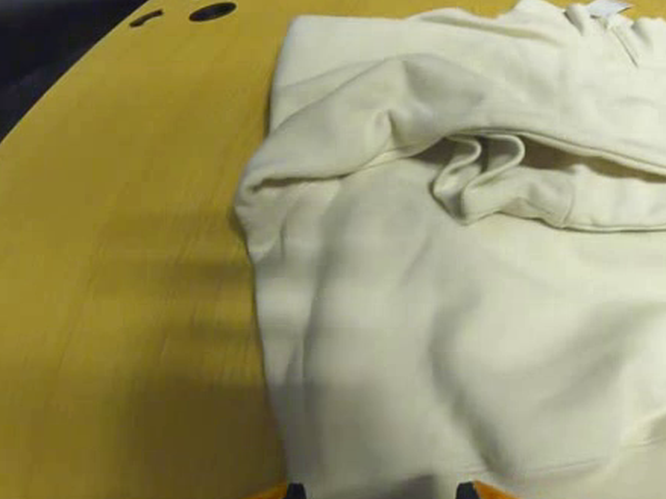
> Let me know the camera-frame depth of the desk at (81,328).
approx. 232 millimeters
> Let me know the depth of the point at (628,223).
approx. 198 millimeters
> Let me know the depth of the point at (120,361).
approx. 216 millimeters
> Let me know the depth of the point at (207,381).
approx. 202 millimeters
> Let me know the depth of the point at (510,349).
approx. 177 millimeters
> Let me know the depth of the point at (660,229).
approx. 196 millimeters
